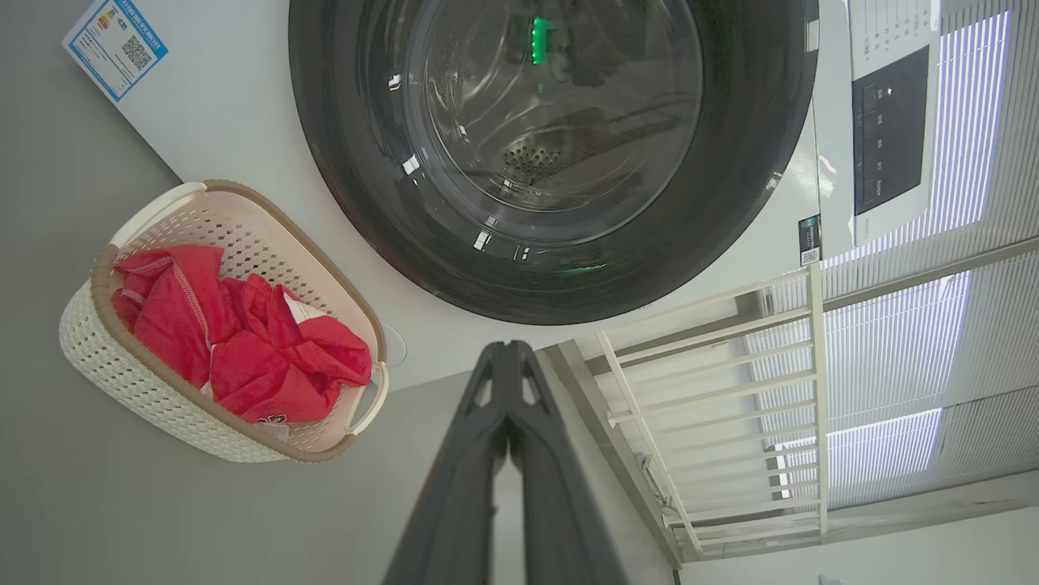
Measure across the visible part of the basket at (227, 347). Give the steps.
True size ~ 25.5 cm
Edges: (162, 428), (312, 243)
Size in the image = sqrt((312 - 162)**2 + (428 - 243)**2) = 238 px
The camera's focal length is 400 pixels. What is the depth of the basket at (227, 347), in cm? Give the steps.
Depth = focal length * true size / size in the image = 400 * 25.5 / 238 = 42.9 cm
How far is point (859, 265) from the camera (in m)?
1.55
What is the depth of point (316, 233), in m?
0.51
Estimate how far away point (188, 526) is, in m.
0.41
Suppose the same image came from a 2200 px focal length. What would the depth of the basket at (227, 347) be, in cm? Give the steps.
Depth = focal length * true size / size in the image = 2200 * 25.5 / 238 = 235.7 cm
